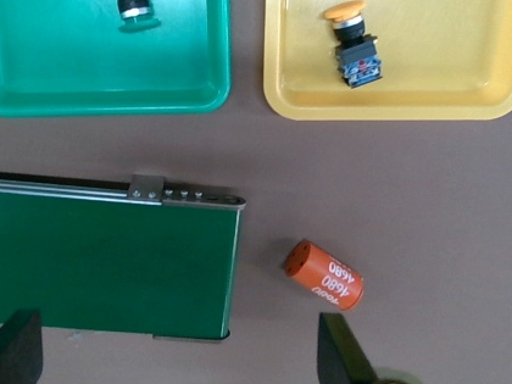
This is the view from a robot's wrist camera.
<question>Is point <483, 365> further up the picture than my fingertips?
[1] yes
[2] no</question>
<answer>[2] no</answer>
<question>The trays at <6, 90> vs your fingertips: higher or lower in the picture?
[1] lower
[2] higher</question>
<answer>[2] higher</answer>
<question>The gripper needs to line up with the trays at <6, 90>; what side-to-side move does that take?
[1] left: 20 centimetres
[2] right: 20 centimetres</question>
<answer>[1] left: 20 centimetres</answer>
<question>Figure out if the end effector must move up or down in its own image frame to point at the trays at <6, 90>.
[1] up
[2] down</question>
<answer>[1] up</answer>
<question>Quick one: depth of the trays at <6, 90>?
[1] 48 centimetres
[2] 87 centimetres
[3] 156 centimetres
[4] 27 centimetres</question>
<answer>[1] 48 centimetres</answer>
